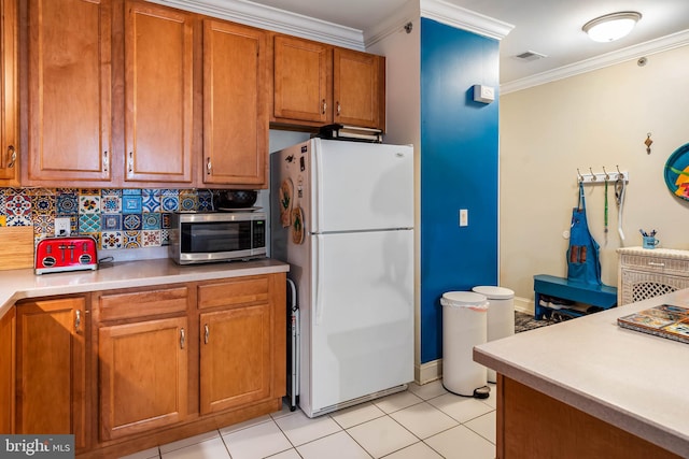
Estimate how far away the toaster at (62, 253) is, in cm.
218.9
